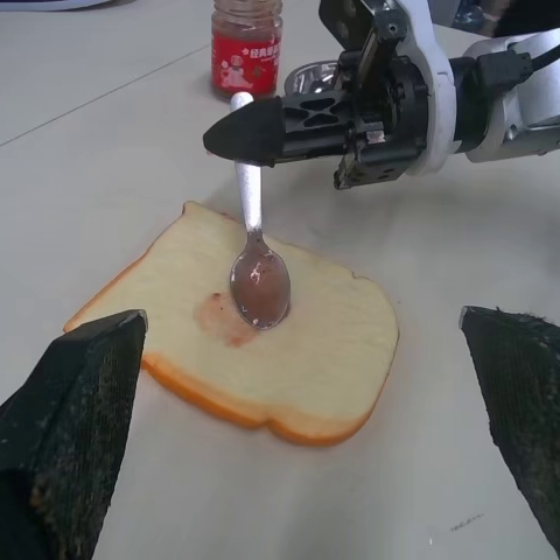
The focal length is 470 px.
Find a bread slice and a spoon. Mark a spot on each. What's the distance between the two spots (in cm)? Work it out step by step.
Bread slice: at (305, 378), depth ≈ 20.5 cm
Spoon: at (260, 282), depth ≈ 22.4 cm
Difference across the image ≈ 4.7 cm
Depth difference = 22.4 − 20.5 = 1.9 cm
Total distance = √(difference across the image² + depth difference²) = √(4.7² + 1.9²) = 5.1 cm
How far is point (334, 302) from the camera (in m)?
0.237
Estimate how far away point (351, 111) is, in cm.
22.2
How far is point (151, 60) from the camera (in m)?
0.453
